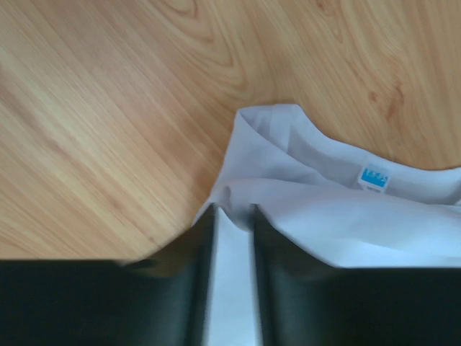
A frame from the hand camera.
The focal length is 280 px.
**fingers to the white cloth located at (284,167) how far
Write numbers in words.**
seventy millimetres

